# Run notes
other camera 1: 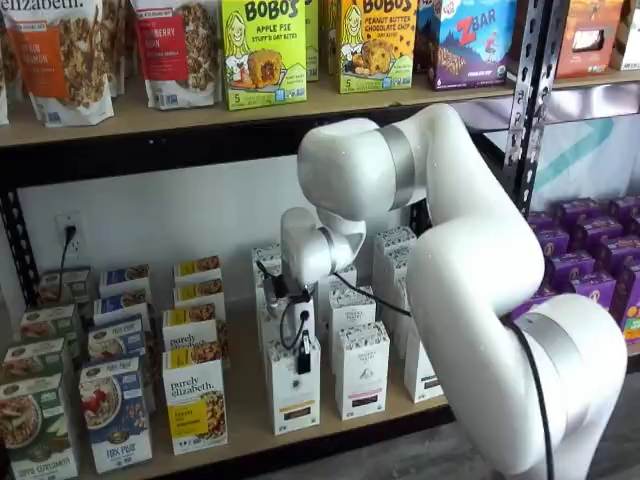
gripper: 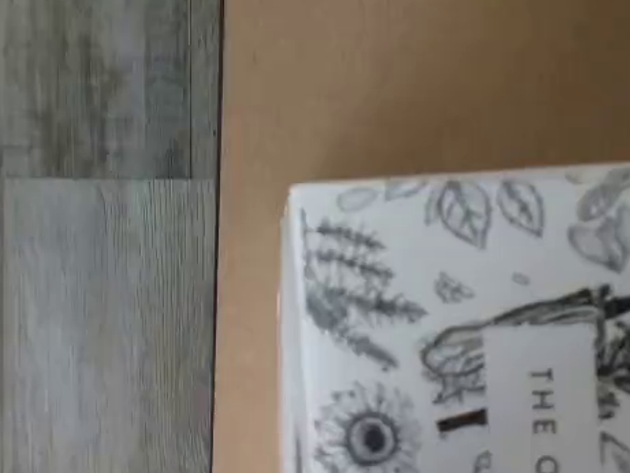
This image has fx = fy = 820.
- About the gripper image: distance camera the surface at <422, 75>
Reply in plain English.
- From where the picture was taken, the surface at <422, 75> is about 11.7 inches away.
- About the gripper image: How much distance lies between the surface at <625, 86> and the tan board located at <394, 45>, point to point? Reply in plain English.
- Measured point to point, the surface at <625, 86> and the tan board located at <394, 45> are 3.3 inches apart.
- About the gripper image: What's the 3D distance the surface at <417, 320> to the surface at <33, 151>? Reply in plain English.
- Measured in 3D, the distance from the surface at <417, 320> to the surface at <33, 151> is 11.4 inches.
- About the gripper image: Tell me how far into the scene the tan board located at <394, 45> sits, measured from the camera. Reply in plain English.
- As far as I can tell, the tan board located at <394, 45> is 11.7 inches from the camera.
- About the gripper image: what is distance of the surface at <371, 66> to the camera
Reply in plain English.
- From the lens, the surface at <371, 66> is about 11.7 inches away.
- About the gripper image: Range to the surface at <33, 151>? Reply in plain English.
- The surface at <33, 151> sits 14.2 inches from the camera.
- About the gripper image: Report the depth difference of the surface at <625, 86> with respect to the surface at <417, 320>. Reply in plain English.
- The surface at <625, 86> is farther from the camera than the surface at <417, 320> by 7.5 inches.
